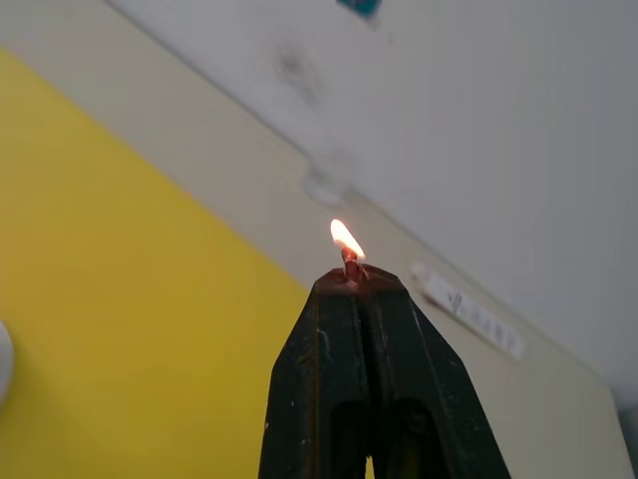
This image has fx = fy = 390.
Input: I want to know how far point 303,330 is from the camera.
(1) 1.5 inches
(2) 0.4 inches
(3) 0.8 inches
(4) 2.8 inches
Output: 4
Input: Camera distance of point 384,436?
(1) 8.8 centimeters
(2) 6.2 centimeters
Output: 2
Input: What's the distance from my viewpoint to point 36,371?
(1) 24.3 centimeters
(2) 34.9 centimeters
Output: 1
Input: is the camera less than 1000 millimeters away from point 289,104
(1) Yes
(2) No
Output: 1
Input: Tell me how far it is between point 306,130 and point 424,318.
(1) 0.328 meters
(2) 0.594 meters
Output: 2
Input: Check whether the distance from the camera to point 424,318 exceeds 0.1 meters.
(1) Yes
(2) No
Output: 2
